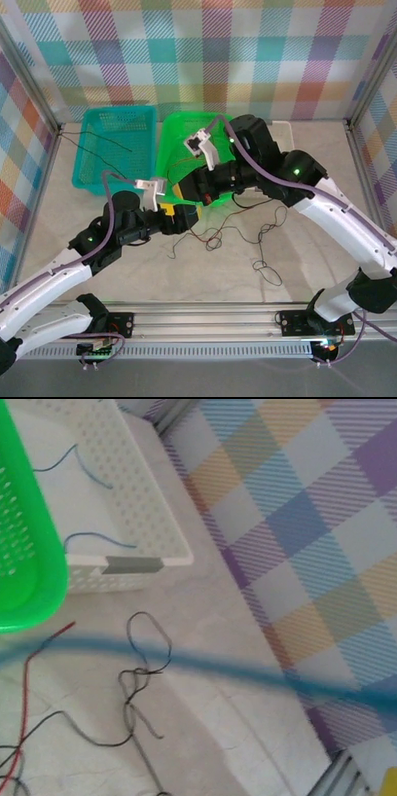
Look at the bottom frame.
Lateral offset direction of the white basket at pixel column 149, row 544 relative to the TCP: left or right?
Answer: Left.
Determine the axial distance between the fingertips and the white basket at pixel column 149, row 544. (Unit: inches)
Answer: 17.3 inches.
